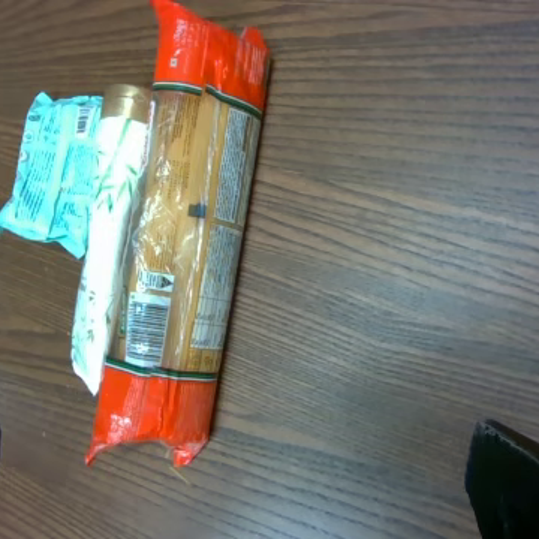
Is the barcode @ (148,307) to the right or left of the gripper in the image? left
After a forward step of 0.6m, would the gripper's fingertips sit short of the white label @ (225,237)? No.
